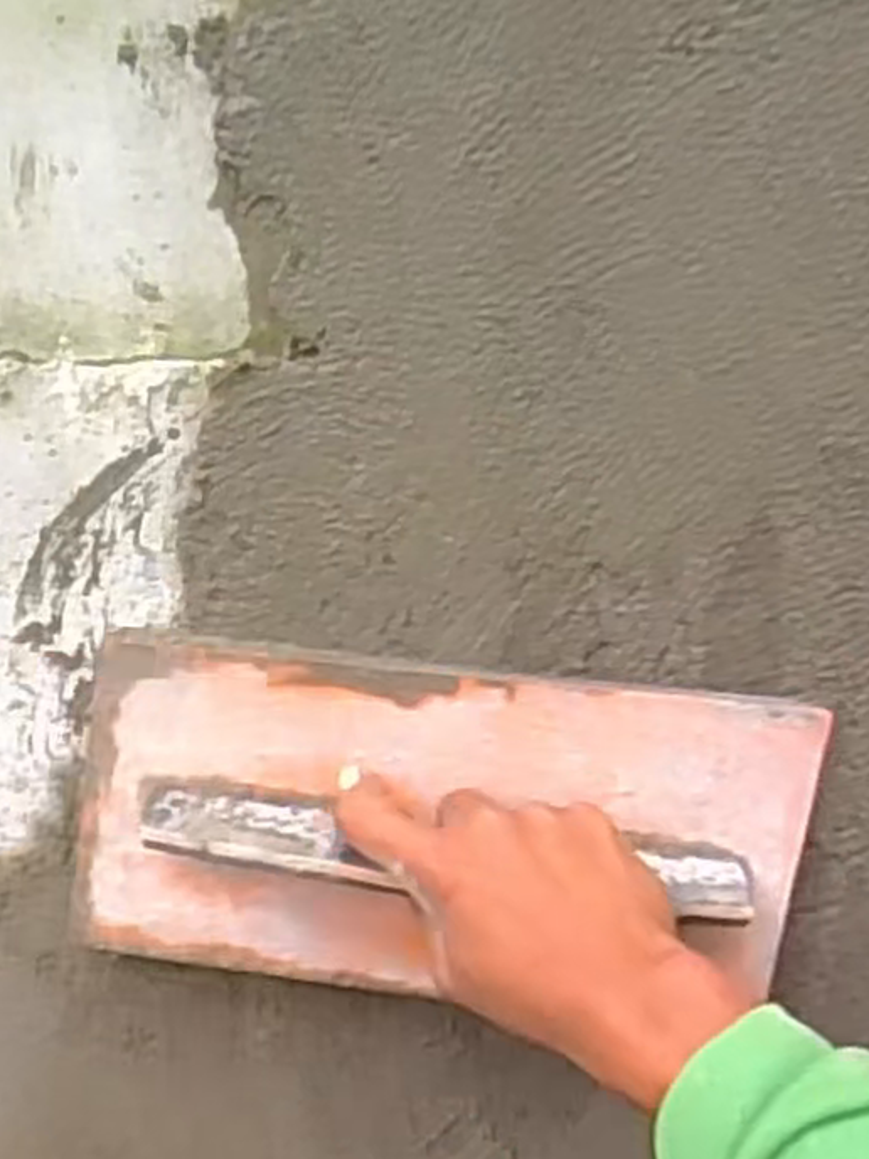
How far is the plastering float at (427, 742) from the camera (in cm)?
53.4
